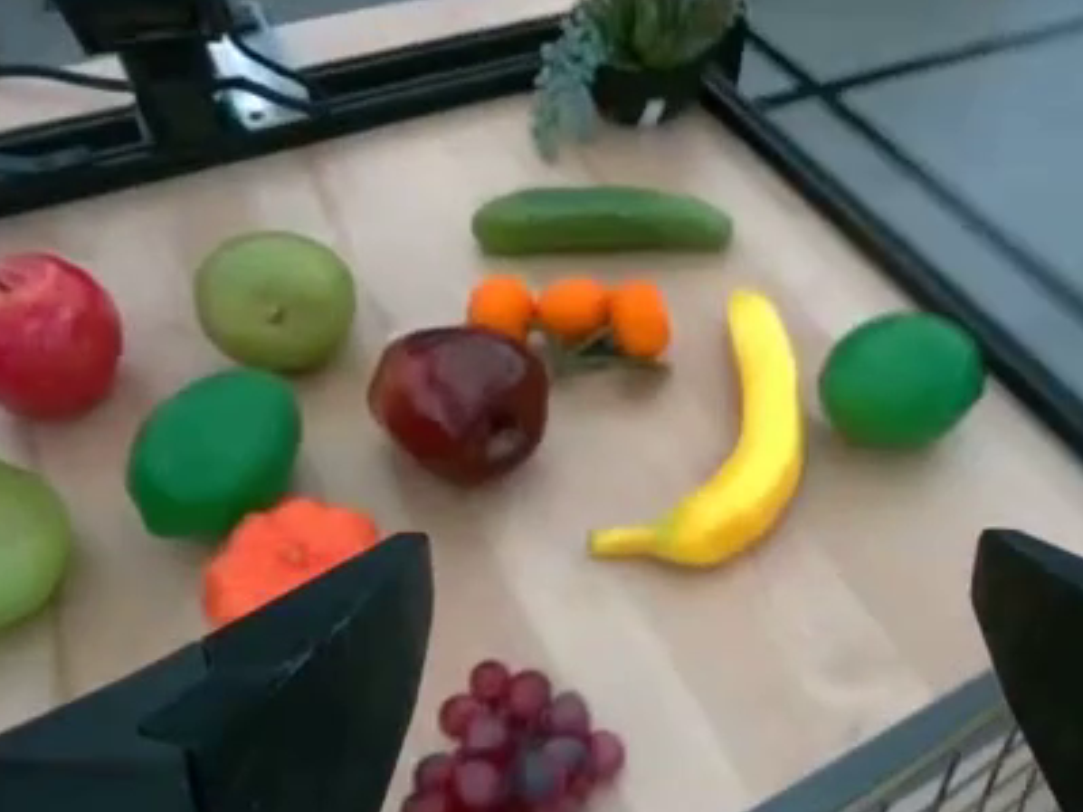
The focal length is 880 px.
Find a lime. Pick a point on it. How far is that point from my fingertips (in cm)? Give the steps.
Where the fingertips would meet: pixel (702, 563), depth ≈ 10.9 cm
Lime: pixel (899, 378), depth ≈ 42.6 cm
Forward = object depth - fingertip depth = 42.6 - 10.9 = 31.7 cm
Right of the fingertips ≈ 12.7 cm
Down from the fingertips ≈ -3.6 cm
Total distance = √(forward² + right² + down²) = √(31.7² + 12.7² + (-3.6)²) = 34.3 cm
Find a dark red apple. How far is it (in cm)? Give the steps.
Location: (460, 381)
Opposite edges: (376, 374), (543, 430)
Apparent size = √((543 - 376)² + (430 - 374)²) = 176 px
Physical size ≈ 8.3 cm
Depth = focal length · physical size / apparent size = 880 · 8.3 / 176 = 41.5 cm
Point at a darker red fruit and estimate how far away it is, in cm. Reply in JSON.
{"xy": [489, 677], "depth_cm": 34.9}
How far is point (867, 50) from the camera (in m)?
2.477
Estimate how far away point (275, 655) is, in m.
0.071
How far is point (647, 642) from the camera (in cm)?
39.1
